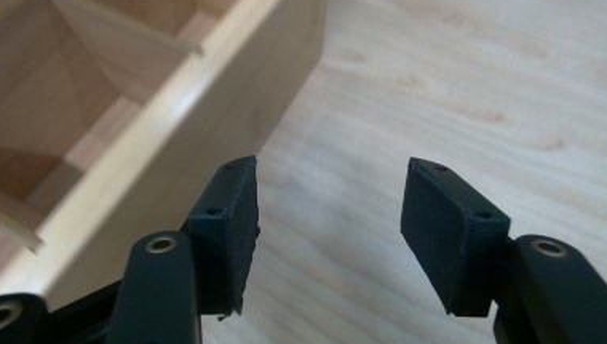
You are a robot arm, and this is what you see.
How far back from the lens is point <403, 66> in cm? Just the number.
20.4
How far back from the lens is point <438, 92> in cm? Just the number.
19.7
How far back from the lens is point <372, 186> in cm? Just the number.
17.2
How far back from the lens is point <245, 53> in cm? Just the number.
11.6
How far back from the lens is point <449, 42> in cm? Just the number.
21.3
How far back from the lens is point <384, 13> in cm? Just the number.
22.1
Along the viewing direction, how far away is point <106, 114> in cm? Just the number.
17.5
need distance point <449, 42> to point <106, 114>
Measure in cm. Just the number.
20.1
